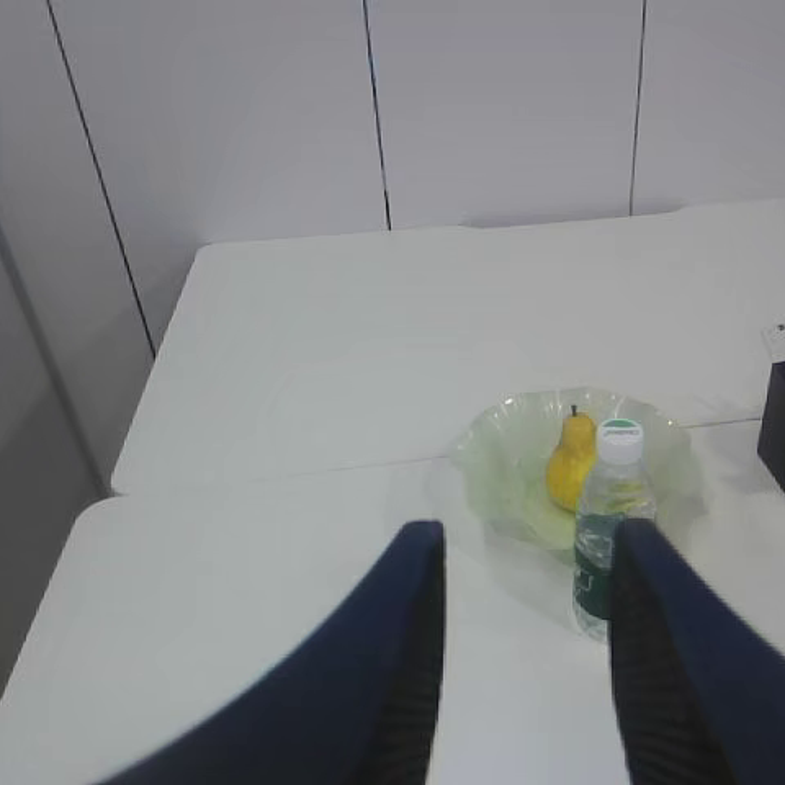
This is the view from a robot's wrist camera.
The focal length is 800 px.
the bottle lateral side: right
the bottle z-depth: 54.3 centimeters
